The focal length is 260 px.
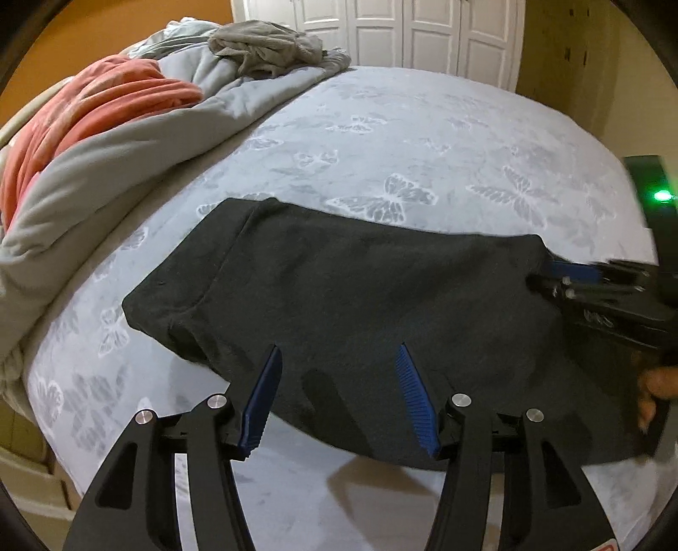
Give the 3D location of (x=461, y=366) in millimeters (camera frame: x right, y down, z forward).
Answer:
(76, 52, 147)

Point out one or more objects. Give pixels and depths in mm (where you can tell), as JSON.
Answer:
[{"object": "bunched grey duvet", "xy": [126, 140]}, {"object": "orange-pink blanket", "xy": [93, 110]}, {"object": "green light", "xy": [661, 196]}, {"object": "bed", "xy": [423, 140], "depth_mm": 389}, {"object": "grey garment", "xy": [263, 46]}]

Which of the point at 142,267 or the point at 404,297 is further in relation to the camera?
the point at 142,267

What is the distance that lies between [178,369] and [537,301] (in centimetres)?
29.3

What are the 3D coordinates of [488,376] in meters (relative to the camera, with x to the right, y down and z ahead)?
(0.094, 0.059, 0.141)

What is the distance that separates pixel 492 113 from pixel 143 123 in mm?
827

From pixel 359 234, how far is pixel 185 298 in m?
0.139

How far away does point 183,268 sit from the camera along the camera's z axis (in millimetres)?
176

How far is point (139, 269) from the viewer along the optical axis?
9.52 inches

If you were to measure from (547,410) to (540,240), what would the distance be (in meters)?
0.159

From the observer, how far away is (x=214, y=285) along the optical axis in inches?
6.78

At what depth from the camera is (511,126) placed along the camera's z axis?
47.7cm

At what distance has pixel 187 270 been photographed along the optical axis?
0.176m

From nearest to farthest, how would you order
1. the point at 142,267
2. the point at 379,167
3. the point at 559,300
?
the point at 559,300
the point at 142,267
the point at 379,167

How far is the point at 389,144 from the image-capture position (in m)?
0.377

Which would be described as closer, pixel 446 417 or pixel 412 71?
pixel 446 417

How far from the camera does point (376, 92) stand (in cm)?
62.4

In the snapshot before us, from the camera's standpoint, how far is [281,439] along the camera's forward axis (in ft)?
0.468
